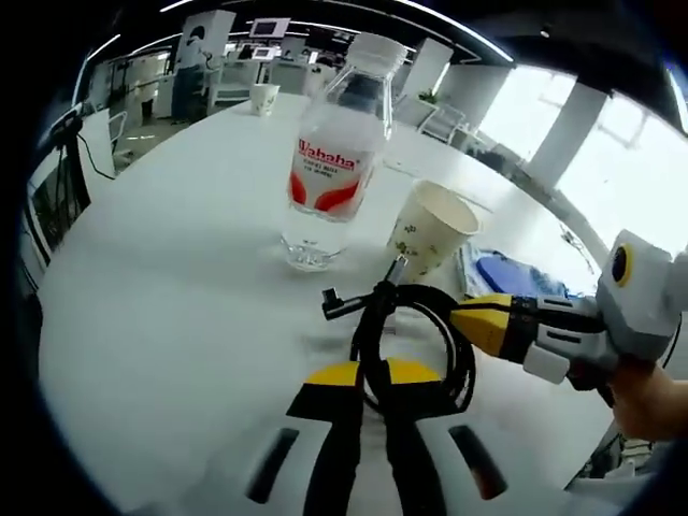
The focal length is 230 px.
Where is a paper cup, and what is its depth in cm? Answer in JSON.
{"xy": [429, 229], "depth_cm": 16.9}
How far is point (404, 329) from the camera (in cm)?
18.4
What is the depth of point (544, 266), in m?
0.410
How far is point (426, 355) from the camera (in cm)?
17.3
